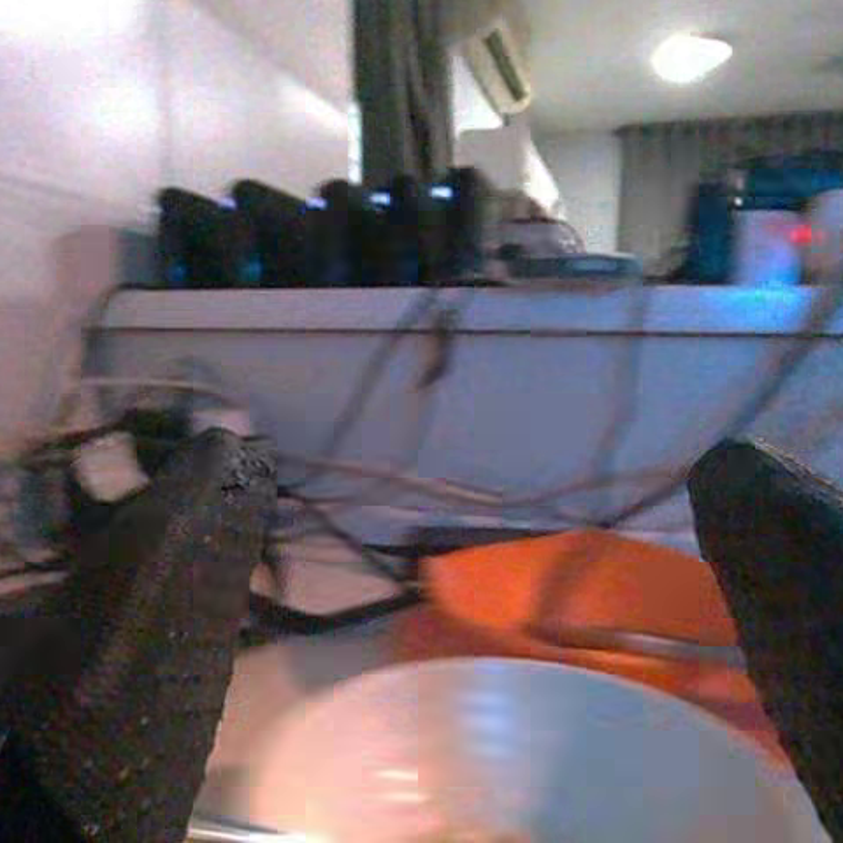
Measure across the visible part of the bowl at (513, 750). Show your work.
Actual span ≈ 15.5 cm
Opposite edges: (262, 750), (757, 750)
Span in the image = 757 - 262 = 495 px
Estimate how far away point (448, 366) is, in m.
0.597
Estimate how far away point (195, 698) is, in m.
0.075
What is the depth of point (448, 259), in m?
0.629
